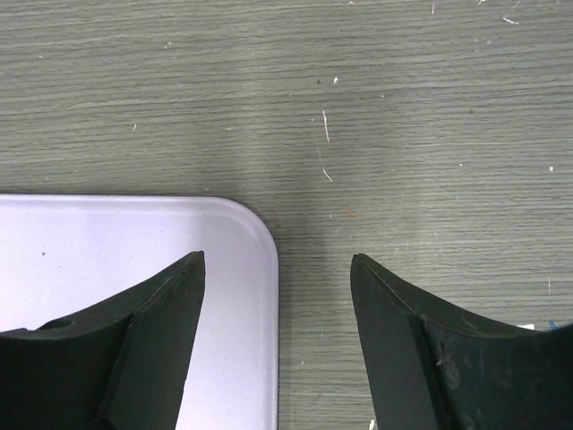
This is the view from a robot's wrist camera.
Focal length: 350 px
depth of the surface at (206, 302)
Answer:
196 mm
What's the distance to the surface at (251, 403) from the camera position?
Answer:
198 mm
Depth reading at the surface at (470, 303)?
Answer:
191 mm
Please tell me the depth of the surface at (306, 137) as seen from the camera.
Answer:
191 mm
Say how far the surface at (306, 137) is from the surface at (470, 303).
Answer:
127 mm
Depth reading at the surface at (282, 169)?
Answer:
192 mm
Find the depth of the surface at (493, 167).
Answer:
187 mm
